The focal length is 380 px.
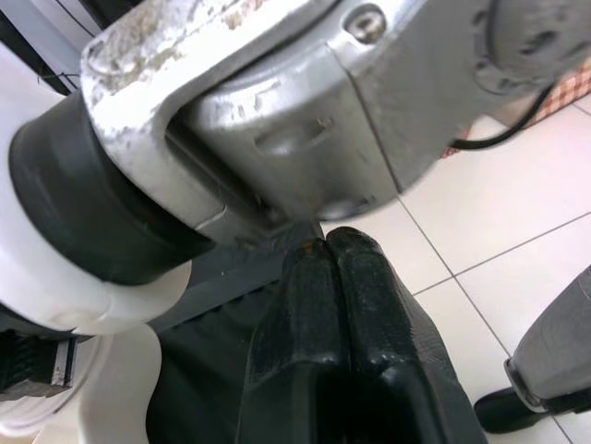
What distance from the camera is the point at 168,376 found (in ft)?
0.648

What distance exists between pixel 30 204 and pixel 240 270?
0.508 ft

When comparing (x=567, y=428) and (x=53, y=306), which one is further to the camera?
(x=567, y=428)

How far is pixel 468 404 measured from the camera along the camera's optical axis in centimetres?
5.5

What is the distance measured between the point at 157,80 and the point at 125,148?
12mm

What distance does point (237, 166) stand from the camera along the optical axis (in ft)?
0.223

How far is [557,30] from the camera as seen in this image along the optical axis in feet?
0.226

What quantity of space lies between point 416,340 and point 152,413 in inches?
6.83

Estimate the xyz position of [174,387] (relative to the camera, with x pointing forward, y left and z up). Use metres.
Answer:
(0.194, 0.065, -0.086)

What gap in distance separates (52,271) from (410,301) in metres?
0.070

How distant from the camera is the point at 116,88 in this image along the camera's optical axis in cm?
6.0

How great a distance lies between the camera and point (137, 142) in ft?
0.203

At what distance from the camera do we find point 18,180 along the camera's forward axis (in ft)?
0.238

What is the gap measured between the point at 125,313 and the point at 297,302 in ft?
0.147

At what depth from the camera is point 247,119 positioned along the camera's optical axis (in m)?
0.059

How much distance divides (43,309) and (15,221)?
18 mm

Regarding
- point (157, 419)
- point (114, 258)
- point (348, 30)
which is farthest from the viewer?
point (157, 419)

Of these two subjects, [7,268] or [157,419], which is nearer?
[7,268]

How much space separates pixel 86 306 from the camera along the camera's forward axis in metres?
0.080

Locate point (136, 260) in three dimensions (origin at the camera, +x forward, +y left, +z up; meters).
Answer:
(0.079, 0.034, -0.008)

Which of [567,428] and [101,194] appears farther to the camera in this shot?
[567,428]

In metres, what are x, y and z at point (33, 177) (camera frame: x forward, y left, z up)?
(0.072, 0.051, 0.008)

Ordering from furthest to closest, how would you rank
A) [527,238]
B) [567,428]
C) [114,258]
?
[527,238]
[567,428]
[114,258]
